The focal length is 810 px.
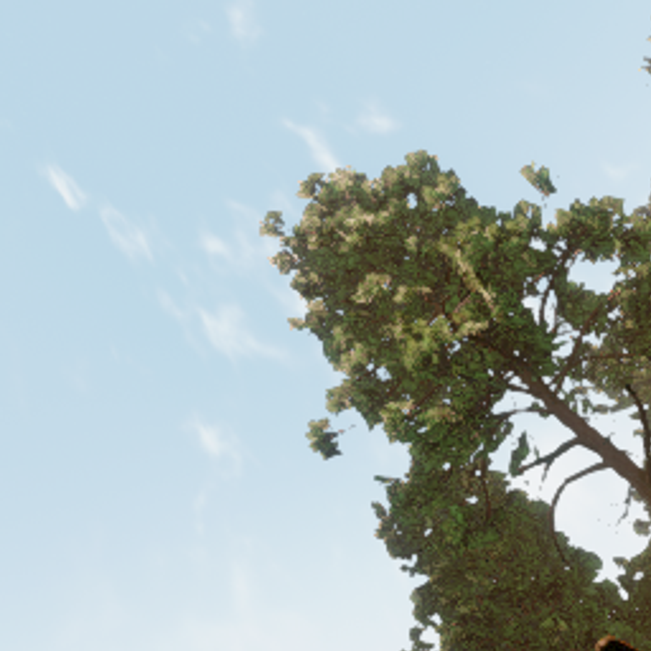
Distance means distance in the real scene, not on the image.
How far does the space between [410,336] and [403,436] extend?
4.75 meters

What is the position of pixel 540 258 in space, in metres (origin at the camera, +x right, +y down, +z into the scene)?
(9.49, -2.58, 38.40)

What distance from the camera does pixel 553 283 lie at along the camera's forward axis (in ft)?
132

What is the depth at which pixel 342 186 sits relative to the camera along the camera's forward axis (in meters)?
50.9

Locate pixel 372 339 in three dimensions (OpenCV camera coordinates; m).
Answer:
(2.58, 1.22, 47.98)

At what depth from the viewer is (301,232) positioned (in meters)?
56.4

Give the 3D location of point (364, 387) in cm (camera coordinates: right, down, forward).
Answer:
(210, 384, 4609)

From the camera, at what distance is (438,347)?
119 feet

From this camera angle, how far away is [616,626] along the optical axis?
41701 millimetres

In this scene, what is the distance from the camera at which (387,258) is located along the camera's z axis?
5130 centimetres

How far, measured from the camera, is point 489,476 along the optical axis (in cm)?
5107

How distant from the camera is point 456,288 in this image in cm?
4370

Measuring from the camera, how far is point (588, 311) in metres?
44.1
